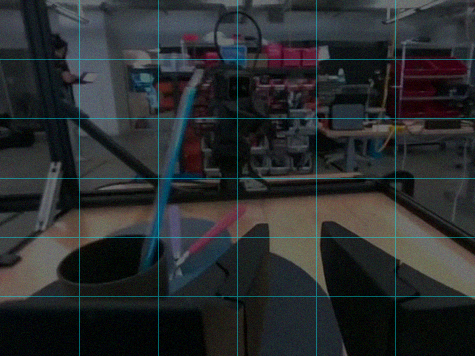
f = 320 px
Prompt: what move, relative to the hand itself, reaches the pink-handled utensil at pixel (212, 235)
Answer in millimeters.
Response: left 77 mm; down 163 mm; forward 275 mm

